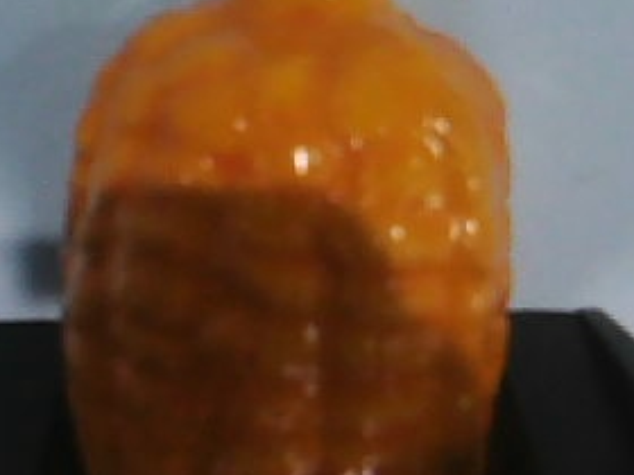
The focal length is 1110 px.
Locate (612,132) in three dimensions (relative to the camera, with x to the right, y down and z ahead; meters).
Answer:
(0.035, -0.013, 0.136)

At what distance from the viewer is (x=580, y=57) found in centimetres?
13.2

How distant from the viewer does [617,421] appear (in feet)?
0.322

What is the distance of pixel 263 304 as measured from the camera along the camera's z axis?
0.095m

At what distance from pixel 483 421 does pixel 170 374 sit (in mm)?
28

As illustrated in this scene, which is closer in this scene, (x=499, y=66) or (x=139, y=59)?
(x=139, y=59)

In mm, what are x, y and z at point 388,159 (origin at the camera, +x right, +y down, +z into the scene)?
(6, -7, 94)

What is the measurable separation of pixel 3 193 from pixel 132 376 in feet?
0.160

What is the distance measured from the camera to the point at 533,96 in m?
0.133

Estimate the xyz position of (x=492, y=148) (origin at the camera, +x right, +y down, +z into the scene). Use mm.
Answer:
(16, -8, 103)

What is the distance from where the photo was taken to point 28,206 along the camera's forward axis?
138 mm

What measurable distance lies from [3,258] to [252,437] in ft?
0.188

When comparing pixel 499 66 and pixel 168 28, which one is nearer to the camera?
pixel 168 28

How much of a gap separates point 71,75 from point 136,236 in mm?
42

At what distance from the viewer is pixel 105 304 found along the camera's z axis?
0.097 metres

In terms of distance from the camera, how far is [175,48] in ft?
0.324

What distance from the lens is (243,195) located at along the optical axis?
9.3 cm

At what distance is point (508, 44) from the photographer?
131 mm

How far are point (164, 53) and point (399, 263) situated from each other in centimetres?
2.8

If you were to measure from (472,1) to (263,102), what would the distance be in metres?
0.045
